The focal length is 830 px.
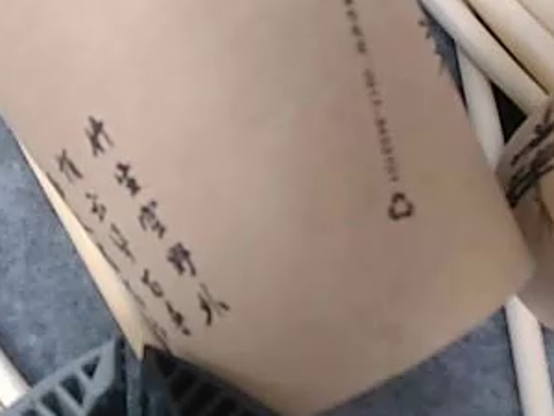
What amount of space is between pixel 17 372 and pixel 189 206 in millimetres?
60

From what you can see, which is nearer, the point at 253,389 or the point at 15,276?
the point at 253,389

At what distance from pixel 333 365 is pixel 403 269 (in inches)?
0.61

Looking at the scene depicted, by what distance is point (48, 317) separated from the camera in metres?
0.15

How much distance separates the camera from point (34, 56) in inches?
4.17

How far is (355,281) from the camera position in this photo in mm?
105

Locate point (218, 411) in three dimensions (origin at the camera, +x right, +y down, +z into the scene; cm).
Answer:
(-0.8, 2.7, 10.9)

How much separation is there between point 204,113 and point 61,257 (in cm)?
6.4

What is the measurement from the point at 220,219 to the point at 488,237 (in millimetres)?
36

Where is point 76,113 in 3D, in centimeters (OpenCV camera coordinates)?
(-2.6, -1.2, 10.6)

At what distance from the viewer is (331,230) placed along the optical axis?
10.4 centimetres

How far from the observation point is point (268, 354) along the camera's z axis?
110 mm

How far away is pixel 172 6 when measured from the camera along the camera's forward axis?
10.0cm

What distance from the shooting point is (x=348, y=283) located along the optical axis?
4.15 inches

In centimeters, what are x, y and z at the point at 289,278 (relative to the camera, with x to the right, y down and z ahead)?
(0.1, 0.9, 10.5)

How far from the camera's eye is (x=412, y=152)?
0.11 m

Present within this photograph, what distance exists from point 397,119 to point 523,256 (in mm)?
28

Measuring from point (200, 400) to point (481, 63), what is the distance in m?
0.10

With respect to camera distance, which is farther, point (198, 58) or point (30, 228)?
point (30, 228)

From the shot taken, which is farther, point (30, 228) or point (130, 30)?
point (30, 228)

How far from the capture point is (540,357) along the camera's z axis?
16.3cm
